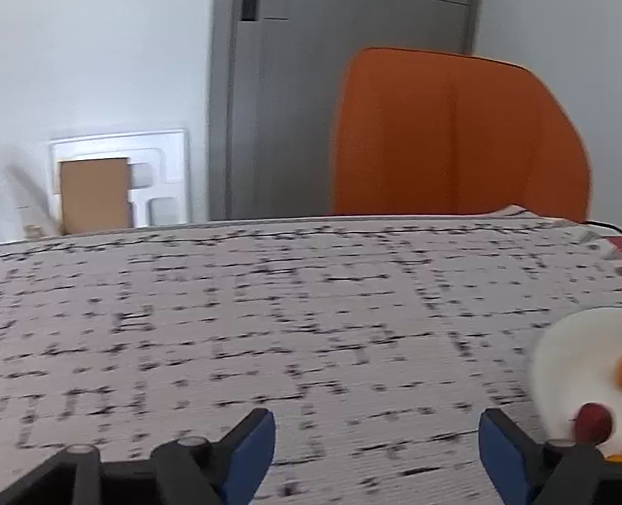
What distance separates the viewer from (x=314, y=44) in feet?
5.060

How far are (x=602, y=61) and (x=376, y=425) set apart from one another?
1.178 m

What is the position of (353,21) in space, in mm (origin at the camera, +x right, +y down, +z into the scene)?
(116, -751, 1532)

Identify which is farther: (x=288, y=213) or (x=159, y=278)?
(x=288, y=213)

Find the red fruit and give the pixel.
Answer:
(592, 421)

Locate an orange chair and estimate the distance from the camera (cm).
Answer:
(453, 135), 77.7 cm

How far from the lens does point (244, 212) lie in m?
1.739

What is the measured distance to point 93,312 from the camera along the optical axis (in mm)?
336

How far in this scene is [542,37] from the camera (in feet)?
4.141

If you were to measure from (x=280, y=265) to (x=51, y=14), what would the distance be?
1440 mm

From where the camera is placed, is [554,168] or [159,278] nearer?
[159,278]

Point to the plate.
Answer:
(575, 340)

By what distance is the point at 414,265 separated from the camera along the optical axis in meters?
0.409

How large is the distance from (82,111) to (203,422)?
1514 mm

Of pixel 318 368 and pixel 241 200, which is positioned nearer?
pixel 318 368

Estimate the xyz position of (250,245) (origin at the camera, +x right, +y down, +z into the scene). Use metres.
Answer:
(-0.052, -0.007, 0.438)

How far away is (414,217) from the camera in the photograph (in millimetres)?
518

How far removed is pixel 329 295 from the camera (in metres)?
0.367

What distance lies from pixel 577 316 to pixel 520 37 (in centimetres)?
137.1

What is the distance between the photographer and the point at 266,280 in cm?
37.9
